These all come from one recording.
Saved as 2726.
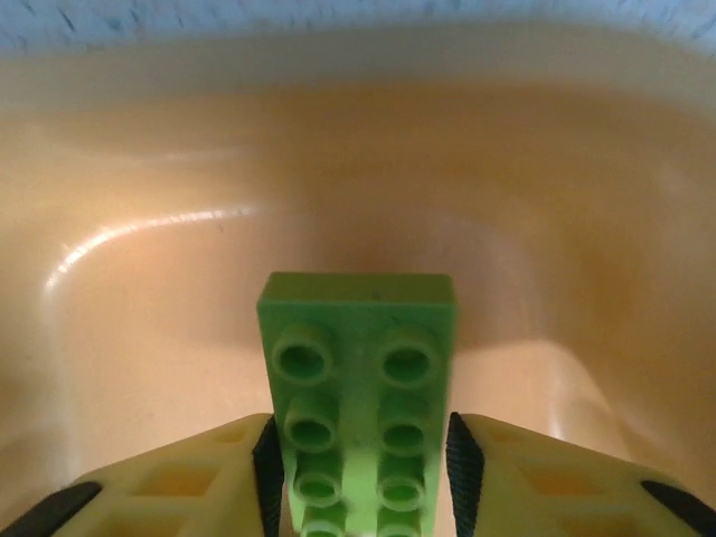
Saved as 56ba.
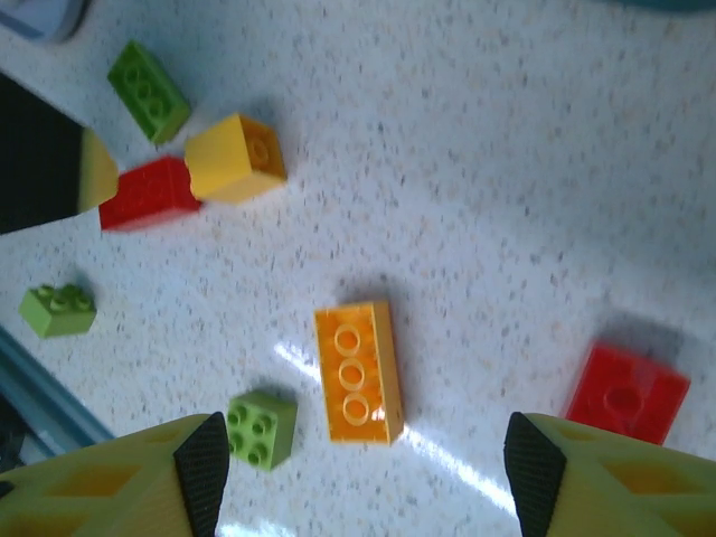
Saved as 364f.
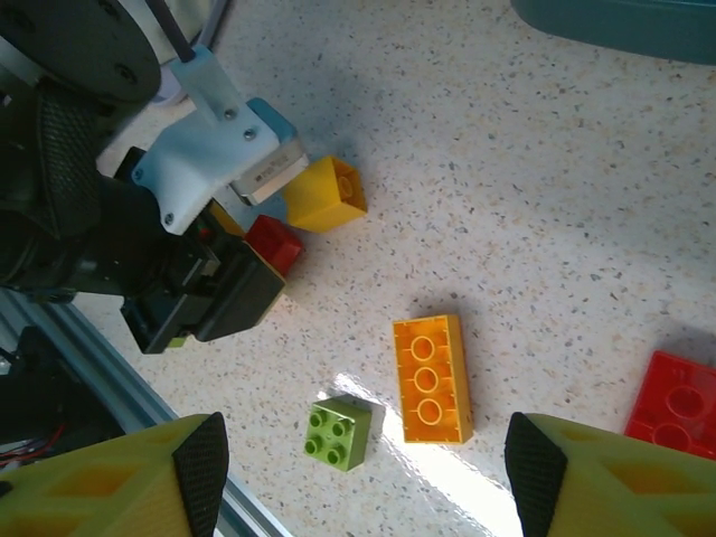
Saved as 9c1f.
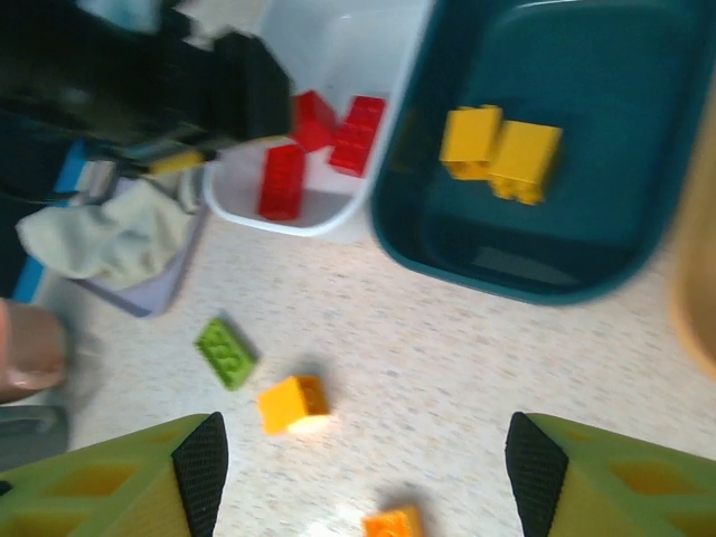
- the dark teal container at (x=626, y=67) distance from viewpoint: 28.8 cm
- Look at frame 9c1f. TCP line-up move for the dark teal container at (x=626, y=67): right: 17.5 cm, up: 6.7 cm
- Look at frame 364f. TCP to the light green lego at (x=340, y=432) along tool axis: 11.6 cm
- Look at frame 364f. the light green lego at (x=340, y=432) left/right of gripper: left
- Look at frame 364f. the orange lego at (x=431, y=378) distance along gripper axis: 11.0 cm
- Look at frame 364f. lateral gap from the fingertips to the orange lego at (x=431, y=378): right: 3.5 cm
